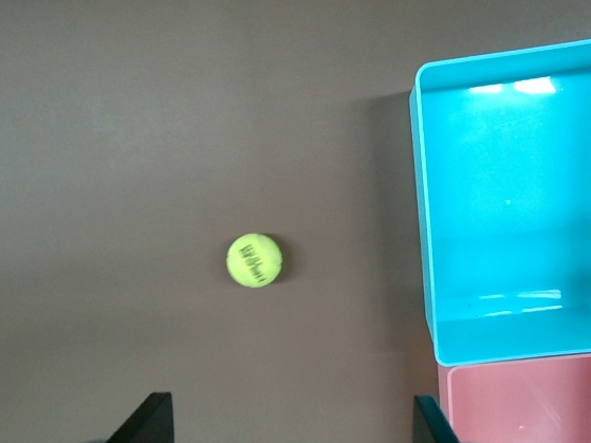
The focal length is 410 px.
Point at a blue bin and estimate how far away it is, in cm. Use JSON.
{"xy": [536, 142], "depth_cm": 49.5}
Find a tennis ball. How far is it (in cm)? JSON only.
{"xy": [254, 254], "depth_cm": 48.9}
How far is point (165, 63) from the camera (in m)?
0.489
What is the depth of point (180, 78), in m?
0.493
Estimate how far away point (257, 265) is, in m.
0.490
